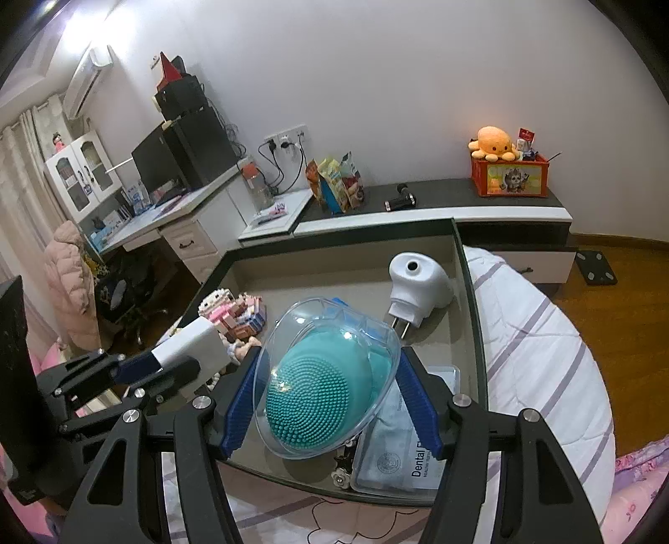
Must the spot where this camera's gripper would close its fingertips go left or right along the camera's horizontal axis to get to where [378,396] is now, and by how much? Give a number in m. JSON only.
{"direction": "right", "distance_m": 0.019}

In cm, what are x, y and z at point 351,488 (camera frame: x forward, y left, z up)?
(12.6, -1.4, -12.7)

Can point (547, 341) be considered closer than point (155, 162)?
Yes

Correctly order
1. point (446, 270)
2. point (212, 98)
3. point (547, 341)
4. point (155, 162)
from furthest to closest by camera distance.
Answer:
point (155, 162), point (212, 98), point (446, 270), point (547, 341)

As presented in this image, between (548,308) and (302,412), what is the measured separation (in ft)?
0.77

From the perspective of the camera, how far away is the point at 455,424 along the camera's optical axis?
6.6cm

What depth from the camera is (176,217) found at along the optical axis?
96.5 centimetres

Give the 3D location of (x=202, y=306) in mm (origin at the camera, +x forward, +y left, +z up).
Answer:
(256, 138, -21)

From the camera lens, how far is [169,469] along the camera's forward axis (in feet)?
0.57

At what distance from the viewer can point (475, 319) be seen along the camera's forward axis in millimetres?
146

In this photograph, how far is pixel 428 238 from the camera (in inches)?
9.61

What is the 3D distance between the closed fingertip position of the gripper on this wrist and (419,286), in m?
0.10

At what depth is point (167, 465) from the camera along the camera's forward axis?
17.8 centimetres

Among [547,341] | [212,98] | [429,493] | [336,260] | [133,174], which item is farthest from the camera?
[133,174]

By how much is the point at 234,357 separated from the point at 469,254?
27.0 cm

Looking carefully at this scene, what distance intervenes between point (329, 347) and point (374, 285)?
17.5 cm

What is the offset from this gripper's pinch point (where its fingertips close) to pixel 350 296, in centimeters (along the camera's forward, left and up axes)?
(14.2, -2.1, 2.7)

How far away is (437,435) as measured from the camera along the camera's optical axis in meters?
0.06

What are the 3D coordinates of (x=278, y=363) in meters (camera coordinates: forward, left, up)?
(0.105, 0.022, -0.032)

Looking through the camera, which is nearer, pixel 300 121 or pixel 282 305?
pixel 282 305

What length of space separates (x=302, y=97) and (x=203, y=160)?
0.55 m

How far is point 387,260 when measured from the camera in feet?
0.89

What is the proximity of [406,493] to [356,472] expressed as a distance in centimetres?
3.5

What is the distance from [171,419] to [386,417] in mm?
124

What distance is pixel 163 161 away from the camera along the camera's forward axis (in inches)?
46.78

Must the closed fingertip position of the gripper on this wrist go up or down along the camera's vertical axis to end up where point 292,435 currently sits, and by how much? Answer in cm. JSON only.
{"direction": "down", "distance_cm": 2.2}

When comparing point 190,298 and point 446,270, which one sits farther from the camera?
point 190,298
